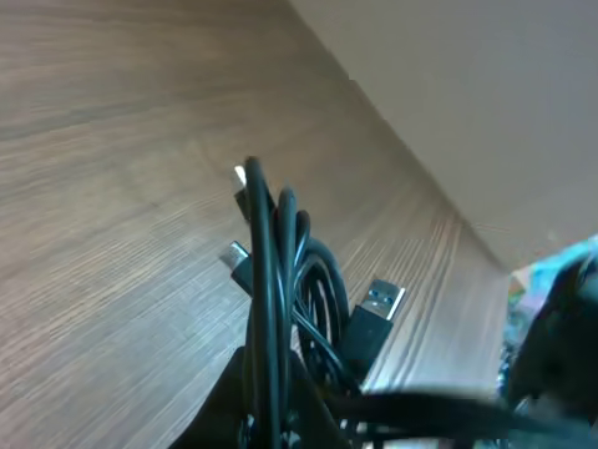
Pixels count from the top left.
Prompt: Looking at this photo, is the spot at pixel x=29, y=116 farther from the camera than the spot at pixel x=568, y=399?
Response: yes

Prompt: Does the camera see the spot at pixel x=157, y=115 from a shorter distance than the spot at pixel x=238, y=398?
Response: no

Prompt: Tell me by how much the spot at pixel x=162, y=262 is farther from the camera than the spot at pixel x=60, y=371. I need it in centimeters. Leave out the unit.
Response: 8.6

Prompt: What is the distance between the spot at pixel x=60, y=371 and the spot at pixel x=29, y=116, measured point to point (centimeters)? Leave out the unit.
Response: 20.8

